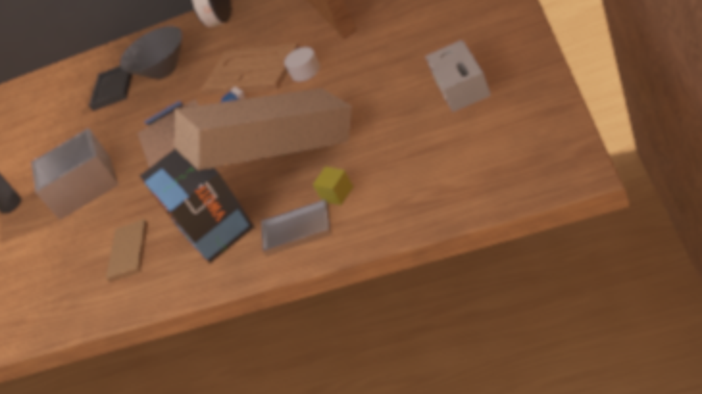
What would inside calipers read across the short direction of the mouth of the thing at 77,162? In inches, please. 2.7
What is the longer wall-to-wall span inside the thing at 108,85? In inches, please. 3.2
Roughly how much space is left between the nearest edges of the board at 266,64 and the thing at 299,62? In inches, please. 0.4
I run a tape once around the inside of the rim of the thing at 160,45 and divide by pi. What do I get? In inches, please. 4.3
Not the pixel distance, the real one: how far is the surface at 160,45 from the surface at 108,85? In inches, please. 4.4
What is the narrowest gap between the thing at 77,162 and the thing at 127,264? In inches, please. 4.0
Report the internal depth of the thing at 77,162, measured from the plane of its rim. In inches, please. 2.1
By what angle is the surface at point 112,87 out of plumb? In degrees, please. 86
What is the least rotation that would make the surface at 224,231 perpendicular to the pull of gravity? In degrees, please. 90
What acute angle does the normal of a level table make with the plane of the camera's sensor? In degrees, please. 42
